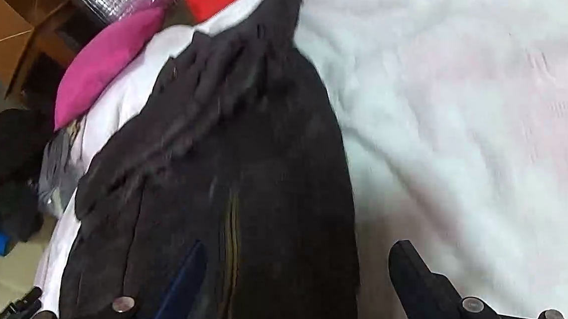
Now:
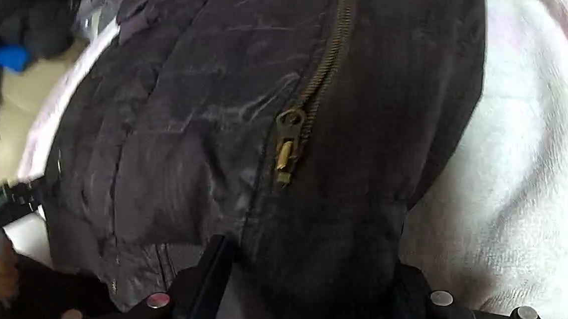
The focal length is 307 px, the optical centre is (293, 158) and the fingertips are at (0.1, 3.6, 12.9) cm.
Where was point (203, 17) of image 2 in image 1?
[141, 228]
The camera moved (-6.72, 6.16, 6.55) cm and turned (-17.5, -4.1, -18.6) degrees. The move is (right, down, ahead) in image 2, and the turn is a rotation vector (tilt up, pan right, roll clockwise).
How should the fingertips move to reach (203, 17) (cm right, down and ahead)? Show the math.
In image 1: (141, 228)
Lens distortion: too large to triangulate
Depth ≈ 25.6 cm
Right of the camera ≈ -8.4 cm
Down from the camera ≈ -13.1 cm
Offset = (right, down, depth) − fingertips = (-8.4, -13.1, 25.6) − (0.1, 3.6, 12.9) = (-8.5, -16.7, 12.7) cm
Is that point where the fingertips would close? no
